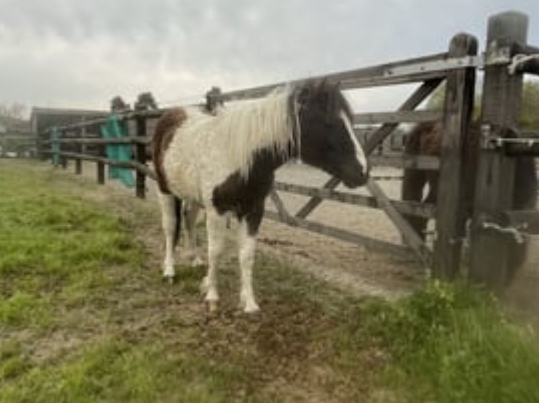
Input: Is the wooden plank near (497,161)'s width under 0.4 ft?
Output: Nope
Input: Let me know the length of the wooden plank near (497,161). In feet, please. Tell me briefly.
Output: Roughly 4.6 ft at its longest.
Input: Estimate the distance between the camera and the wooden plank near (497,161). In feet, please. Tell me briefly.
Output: The depth is 9.2 ft.
